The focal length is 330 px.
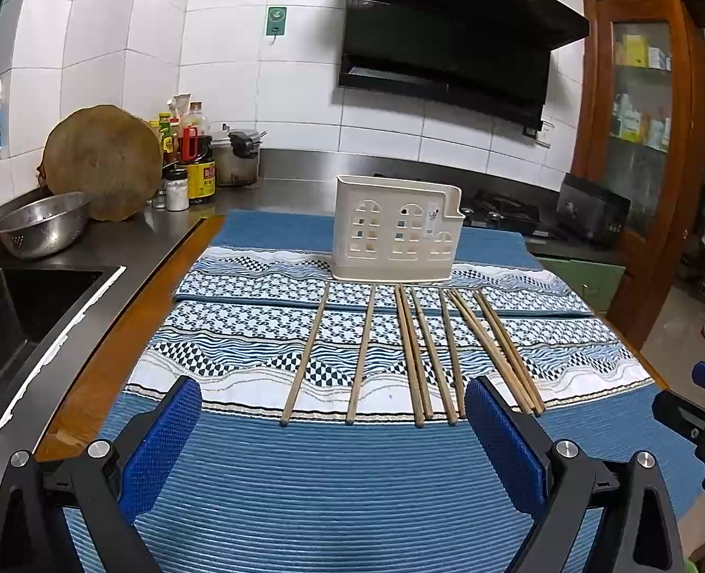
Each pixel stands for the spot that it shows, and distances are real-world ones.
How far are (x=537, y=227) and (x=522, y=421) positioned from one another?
1202 mm

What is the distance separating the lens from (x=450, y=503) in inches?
7.85

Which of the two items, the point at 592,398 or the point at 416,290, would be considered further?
the point at 416,290

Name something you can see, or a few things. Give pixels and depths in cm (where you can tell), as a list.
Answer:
- colander [42, 226]
- sink [5, 315]
- holder [395, 230]: 44.9 cm
- mat [329, 500]: 19.6 cm
- round board [102, 160]: 58.3 cm

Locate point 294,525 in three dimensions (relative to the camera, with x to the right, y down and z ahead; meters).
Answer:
(-0.036, 0.160, 0.174)

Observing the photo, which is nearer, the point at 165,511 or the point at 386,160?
the point at 165,511

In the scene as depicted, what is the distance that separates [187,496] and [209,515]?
0.88 inches

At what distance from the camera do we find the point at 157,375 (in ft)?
0.882

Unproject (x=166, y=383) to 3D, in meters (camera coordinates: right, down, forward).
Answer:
(-0.174, 0.092, 0.264)

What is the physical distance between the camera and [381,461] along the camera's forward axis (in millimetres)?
231

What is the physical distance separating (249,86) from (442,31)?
0.763m

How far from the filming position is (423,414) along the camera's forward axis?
27.6 centimetres

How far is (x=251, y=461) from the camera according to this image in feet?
0.702

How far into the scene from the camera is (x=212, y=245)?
0.539m

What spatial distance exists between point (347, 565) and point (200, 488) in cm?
11.5

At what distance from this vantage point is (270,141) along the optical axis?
3.765 ft

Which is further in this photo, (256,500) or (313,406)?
(313,406)

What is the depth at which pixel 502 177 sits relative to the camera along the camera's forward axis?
132.6 centimetres
